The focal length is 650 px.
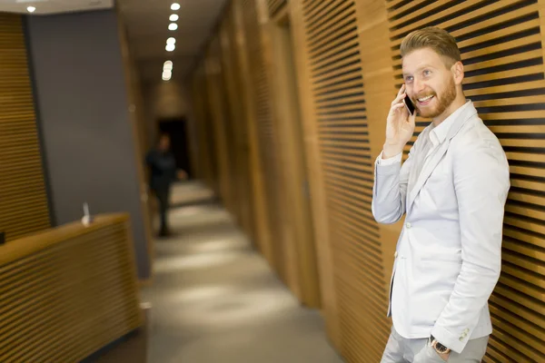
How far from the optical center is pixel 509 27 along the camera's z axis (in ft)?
6.61

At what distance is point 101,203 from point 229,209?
6263 millimetres

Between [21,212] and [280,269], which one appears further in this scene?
[280,269]

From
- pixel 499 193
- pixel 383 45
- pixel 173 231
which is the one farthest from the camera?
pixel 173 231

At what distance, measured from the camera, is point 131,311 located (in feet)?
19.2

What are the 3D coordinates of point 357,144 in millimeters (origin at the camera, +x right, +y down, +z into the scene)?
(492, -213, 3748)

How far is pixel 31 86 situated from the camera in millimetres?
6676

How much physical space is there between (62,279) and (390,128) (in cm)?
336

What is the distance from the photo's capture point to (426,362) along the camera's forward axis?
1999 millimetres

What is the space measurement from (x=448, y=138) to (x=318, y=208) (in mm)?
2935

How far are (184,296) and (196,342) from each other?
1.70m

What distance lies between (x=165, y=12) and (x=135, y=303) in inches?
187

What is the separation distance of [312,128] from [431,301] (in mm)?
2879

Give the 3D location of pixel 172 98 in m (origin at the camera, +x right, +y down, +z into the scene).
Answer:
(-3.67, -3.04, 23.67)

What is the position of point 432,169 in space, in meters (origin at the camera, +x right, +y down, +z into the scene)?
(0.50, -0.04, 2.04)

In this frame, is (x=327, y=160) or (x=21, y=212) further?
(x=21, y=212)

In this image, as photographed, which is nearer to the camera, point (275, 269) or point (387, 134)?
point (387, 134)

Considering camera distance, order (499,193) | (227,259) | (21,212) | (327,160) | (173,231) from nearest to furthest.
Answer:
1. (499,193)
2. (327,160)
3. (21,212)
4. (227,259)
5. (173,231)

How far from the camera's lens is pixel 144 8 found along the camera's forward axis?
28.6 ft

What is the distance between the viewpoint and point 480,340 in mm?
2041

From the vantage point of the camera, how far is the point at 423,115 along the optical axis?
6.92 ft

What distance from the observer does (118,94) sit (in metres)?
7.42

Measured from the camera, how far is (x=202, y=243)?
10367mm
